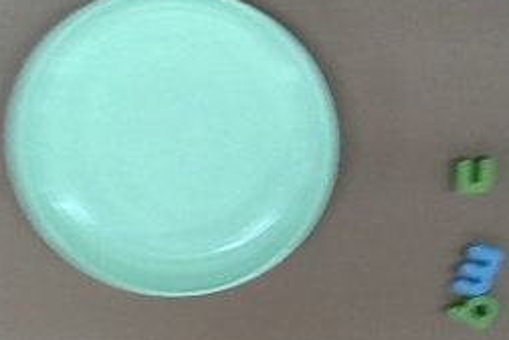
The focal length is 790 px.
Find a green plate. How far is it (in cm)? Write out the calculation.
Location: (172, 142)
Edge pixels: (5, 141), (340, 141)
Apparent size = 340 - 5 = 335 px
True size ≈ 20.6 cm
Depth = focal length × true size / apparent size = 790 × 20.6 / 335 = 48.6 cm
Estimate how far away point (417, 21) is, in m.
0.499
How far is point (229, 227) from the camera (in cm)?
52.8
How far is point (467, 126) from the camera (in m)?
0.524
